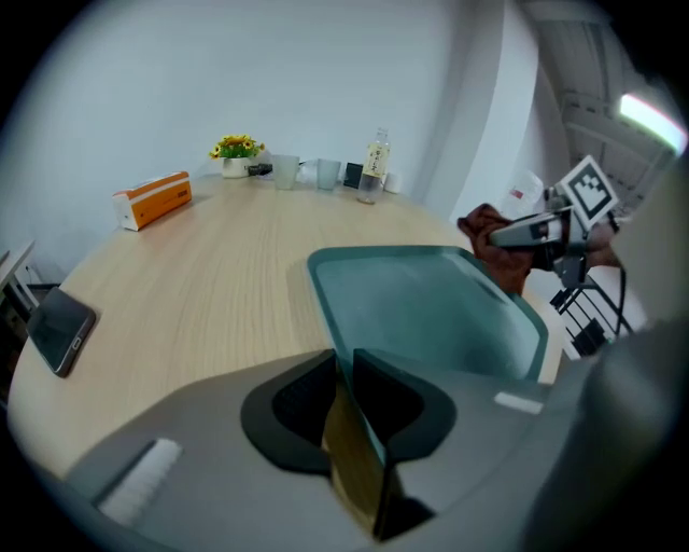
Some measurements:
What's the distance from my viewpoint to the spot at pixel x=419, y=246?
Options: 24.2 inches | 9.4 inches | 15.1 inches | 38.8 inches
9.4 inches
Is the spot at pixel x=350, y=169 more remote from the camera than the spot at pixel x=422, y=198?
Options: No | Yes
No
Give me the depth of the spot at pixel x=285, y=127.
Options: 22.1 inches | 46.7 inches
22.1 inches
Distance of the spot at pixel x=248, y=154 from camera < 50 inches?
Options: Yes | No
Yes
